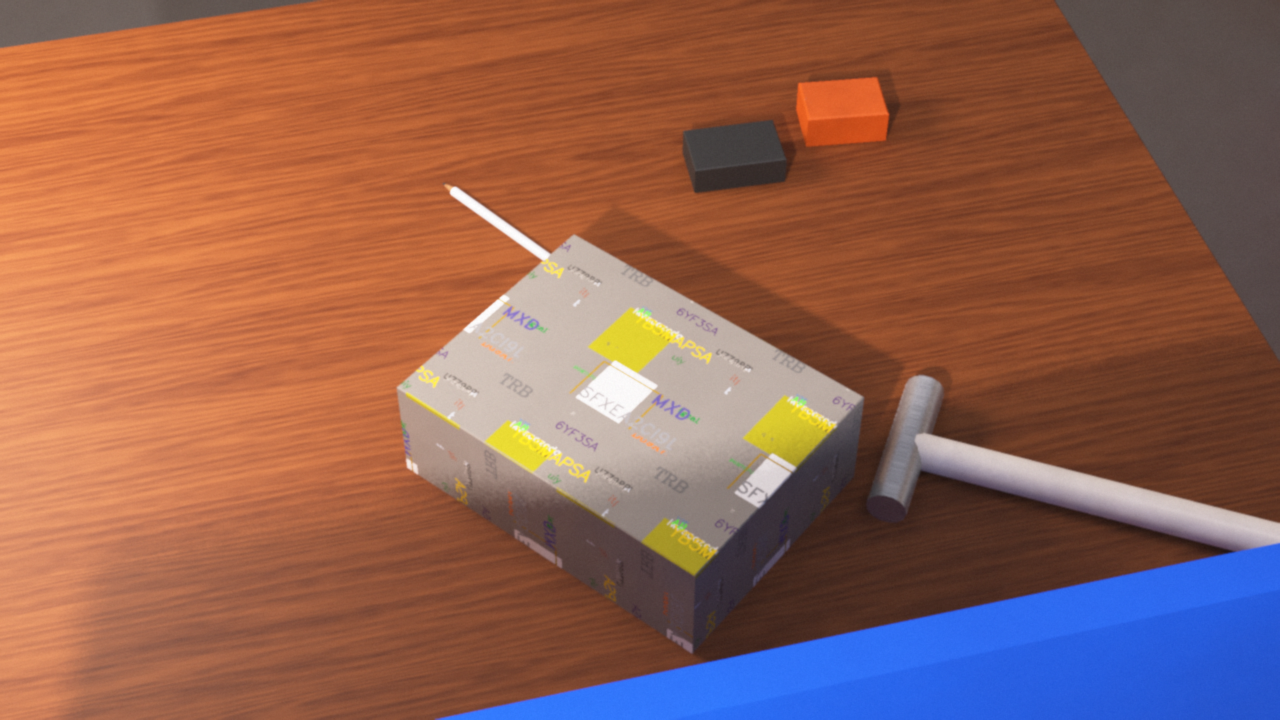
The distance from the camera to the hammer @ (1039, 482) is 1.30 m.
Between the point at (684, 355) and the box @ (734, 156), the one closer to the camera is the point at (684, 355).
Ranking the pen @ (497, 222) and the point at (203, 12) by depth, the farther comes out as the point at (203, 12).
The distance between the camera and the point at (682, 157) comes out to 1.54 m.
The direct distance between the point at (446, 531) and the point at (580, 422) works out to 0.12 m.
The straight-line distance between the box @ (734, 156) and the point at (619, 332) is 0.26 m.
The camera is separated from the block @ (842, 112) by 1.53 m.
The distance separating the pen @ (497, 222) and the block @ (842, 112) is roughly 0.28 m.
